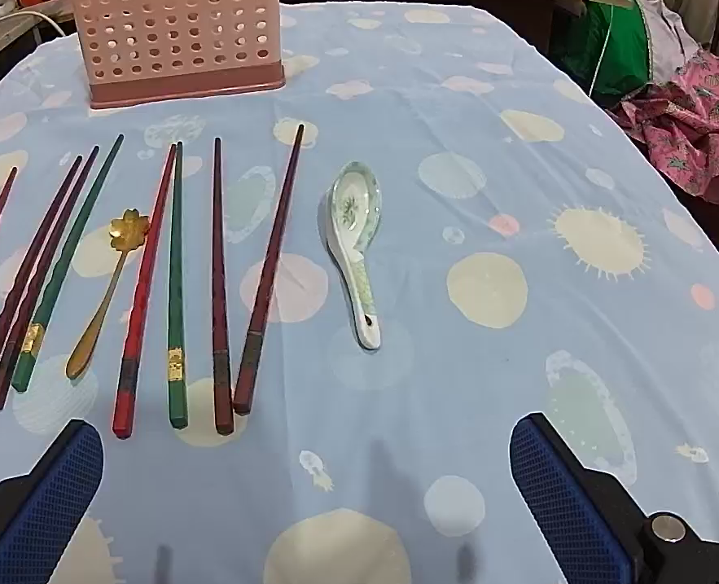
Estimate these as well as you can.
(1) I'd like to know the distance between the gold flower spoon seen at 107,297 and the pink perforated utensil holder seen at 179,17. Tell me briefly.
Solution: roughly 25.6 cm
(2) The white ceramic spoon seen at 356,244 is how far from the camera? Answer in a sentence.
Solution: It's 28.1 cm away.
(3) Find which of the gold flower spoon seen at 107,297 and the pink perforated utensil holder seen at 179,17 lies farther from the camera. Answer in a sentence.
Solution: I think the pink perforated utensil holder.
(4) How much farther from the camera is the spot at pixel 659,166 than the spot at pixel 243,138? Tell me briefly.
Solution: Looks like 48.3 cm.
